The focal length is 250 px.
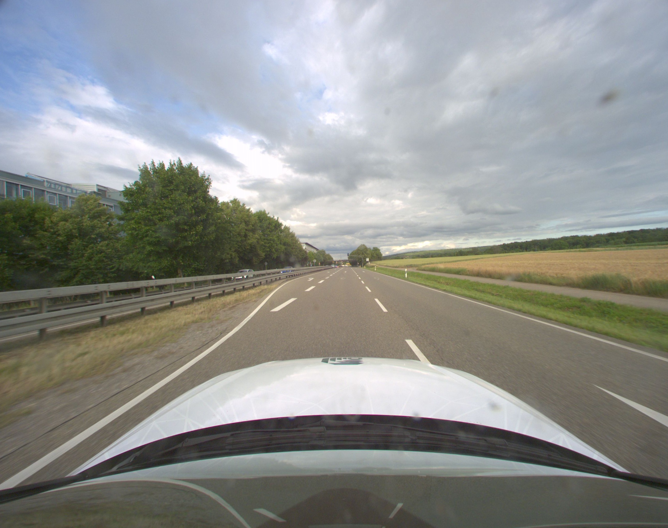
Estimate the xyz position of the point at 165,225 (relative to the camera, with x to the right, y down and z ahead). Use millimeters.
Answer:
(-15925, -3351, 22919)

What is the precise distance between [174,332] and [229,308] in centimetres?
336

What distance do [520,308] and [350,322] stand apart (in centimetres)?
551

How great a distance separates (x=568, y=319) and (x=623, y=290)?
36.6ft

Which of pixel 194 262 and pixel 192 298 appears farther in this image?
pixel 194 262

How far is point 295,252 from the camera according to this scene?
3141 inches

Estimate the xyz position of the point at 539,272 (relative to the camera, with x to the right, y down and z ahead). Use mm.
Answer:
(15671, 797, 19559)

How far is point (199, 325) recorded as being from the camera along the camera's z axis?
6.64 meters

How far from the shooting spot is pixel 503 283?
64.5ft

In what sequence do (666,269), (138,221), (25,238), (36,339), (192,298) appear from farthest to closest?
1. (25,238)
2. (138,221)
3. (666,269)
4. (192,298)
5. (36,339)

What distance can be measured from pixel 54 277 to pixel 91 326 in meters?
29.0

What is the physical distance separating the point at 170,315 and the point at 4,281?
26.9 meters

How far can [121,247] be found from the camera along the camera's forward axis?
1125 inches

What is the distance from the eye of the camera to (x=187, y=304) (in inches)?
416

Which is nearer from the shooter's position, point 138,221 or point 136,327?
point 136,327

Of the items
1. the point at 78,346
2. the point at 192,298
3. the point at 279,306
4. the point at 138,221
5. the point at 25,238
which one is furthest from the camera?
the point at 25,238

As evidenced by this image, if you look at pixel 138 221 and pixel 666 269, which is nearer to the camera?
pixel 666 269

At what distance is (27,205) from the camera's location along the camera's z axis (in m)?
26.6

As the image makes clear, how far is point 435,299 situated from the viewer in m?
10.4

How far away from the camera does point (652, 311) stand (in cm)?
879

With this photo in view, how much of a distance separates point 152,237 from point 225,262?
1557cm

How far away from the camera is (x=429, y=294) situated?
1190 centimetres

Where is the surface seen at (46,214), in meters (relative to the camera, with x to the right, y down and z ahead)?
(-31.49, -5.08, 26.89)
